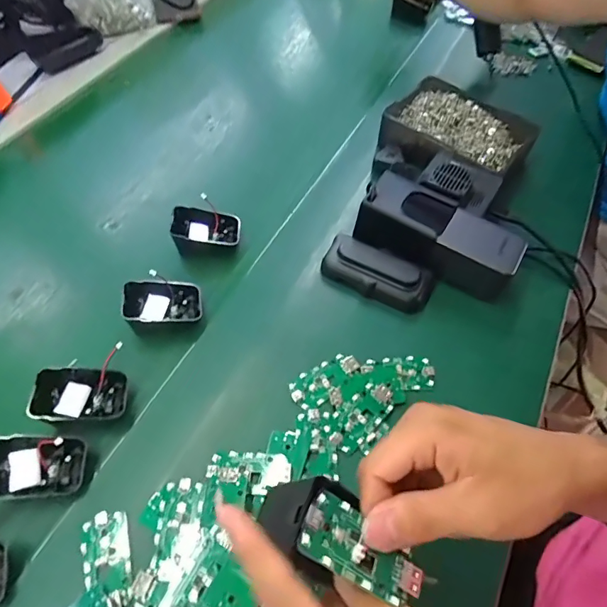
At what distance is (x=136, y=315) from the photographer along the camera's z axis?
1.319ft

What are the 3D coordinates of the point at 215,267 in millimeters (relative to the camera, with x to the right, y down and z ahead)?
(-99, -40, 504)

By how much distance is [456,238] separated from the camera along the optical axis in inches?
16.37

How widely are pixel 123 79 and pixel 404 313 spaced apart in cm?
60.8

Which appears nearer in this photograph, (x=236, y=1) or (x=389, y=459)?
(x=389, y=459)

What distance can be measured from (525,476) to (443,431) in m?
0.043

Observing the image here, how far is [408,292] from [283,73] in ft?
2.139

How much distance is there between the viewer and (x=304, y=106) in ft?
2.996

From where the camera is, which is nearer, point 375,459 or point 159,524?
point 375,459

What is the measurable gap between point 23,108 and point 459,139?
0.636 meters

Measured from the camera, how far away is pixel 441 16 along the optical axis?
776 millimetres

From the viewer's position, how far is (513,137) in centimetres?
56.8

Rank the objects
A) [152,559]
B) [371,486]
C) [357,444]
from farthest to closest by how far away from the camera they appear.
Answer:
1. [357,444]
2. [152,559]
3. [371,486]

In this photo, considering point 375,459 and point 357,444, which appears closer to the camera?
point 375,459

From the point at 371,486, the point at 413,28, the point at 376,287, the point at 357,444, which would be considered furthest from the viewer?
the point at 413,28

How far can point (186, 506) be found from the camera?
327 millimetres

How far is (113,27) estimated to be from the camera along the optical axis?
0.743m

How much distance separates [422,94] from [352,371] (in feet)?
1.287

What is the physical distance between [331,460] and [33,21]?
34.63 inches

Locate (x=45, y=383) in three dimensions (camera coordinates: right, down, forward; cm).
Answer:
(-20.4, 6.4, 35.7)

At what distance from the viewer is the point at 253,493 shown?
33.8cm

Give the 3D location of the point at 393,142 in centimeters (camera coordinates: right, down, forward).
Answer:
(10.9, -19.4, 54.4)

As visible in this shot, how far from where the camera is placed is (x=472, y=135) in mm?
540
